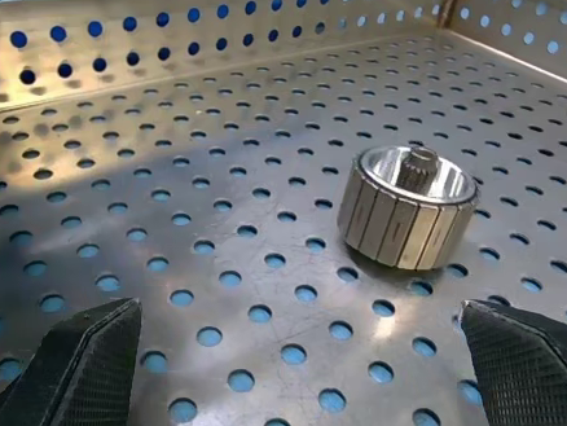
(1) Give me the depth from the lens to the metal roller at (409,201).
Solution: about 0.138 m
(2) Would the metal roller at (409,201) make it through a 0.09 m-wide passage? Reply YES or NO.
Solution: YES
